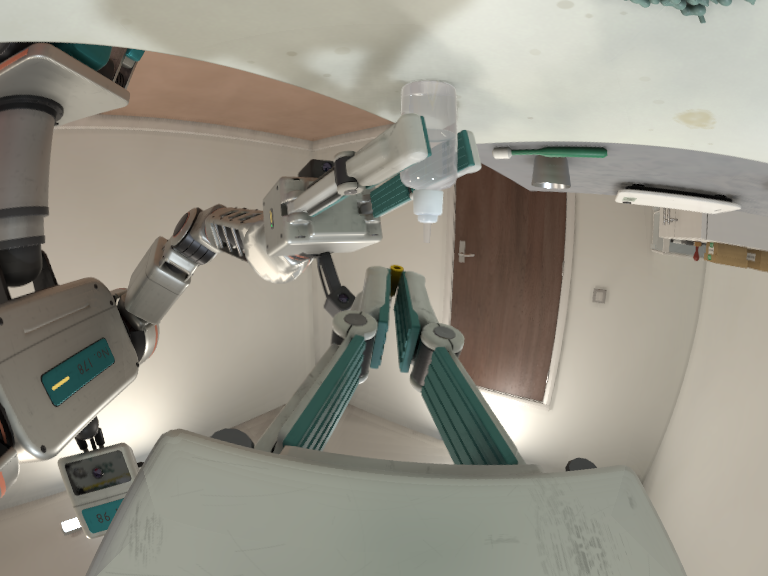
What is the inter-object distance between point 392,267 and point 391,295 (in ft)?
0.054

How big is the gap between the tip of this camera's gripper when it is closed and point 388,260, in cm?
255.5

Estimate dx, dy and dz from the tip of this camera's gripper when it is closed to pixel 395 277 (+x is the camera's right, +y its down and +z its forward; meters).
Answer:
(0.002, -0.013, 0.005)

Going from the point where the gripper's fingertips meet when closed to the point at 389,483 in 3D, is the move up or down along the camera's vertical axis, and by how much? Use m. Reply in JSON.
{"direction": "down", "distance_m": 0.023}

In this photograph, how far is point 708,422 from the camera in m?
0.949

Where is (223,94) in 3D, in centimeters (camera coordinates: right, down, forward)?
(-97.3, -117.3, 164.4)

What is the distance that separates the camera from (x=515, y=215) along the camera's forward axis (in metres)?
2.055

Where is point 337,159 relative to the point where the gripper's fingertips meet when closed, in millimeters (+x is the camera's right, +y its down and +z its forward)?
(-34, -89, 29)

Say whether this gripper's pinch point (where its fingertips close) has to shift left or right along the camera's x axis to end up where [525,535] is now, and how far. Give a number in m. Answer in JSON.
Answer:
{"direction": "right", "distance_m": 0.017}

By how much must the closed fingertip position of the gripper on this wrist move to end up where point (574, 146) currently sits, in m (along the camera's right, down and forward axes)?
(0.182, -0.146, 0.101)

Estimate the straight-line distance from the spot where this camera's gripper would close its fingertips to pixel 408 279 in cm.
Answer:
1.4

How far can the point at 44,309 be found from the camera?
368 millimetres

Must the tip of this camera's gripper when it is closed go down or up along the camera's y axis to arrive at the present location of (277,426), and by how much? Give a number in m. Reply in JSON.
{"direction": "down", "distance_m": 0.029}

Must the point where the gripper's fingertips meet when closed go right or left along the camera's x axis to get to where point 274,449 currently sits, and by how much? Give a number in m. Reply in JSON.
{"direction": "left", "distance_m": 0.031}

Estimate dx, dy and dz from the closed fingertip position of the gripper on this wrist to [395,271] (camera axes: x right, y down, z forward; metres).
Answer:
(0.002, -0.016, 0.003)

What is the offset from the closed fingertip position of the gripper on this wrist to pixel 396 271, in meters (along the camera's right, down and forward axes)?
(0.002, -0.016, 0.003)

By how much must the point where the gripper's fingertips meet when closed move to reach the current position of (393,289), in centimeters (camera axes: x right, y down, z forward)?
(0.1, -0.7, 1.0)

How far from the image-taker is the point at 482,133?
273mm
